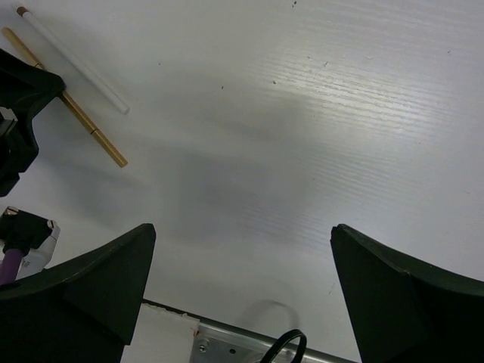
what's the forward distance to the tan stick at (x=85, y=117) from the fingertips along the gripper's pointing direction
Measure in cm. Number only. 13.8
Range to the thin white stick at (x=101, y=85)? Measure in cm. Number only. 25.4
The tan stick at (x=85, y=117) sits on which side of the fingers, left or right? left
Which way to the thin white stick at (x=101, y=85) from the tool tip, left or right? left
